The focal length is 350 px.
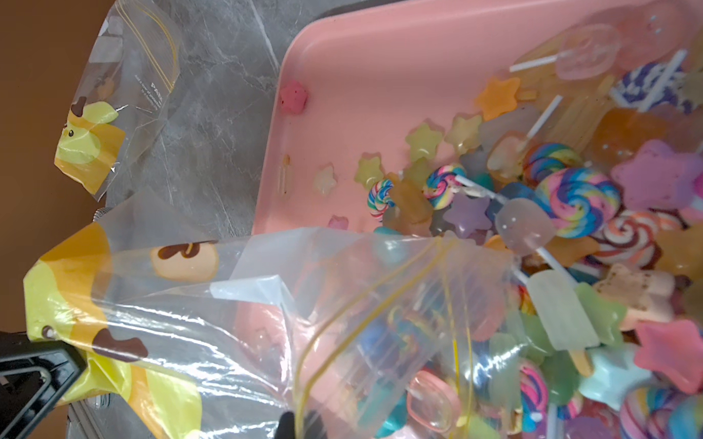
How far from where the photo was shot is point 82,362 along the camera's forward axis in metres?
0.137

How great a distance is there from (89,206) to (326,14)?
0.529 metres

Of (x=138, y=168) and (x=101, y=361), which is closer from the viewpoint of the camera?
(x=101, y=361)

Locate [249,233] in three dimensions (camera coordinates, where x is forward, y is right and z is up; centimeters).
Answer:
(31.3, -9.7, -1.2)

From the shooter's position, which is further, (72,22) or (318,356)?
(72,22)

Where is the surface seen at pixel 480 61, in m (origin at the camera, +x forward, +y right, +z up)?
(0.209, 0.069, 0.082)

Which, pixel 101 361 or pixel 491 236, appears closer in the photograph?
pixel 101 361

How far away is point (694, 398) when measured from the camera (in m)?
0.126

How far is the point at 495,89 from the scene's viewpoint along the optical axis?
202 mm

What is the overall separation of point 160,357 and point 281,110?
211 mm

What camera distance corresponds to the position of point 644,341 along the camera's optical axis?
0.135 meters

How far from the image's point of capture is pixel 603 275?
0.498ft

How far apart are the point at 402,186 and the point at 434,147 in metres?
0.030

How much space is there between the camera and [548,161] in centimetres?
17.3

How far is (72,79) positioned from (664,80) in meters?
0.676

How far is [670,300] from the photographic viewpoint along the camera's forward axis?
0.448 feet

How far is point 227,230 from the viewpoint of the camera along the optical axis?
33.2 cm
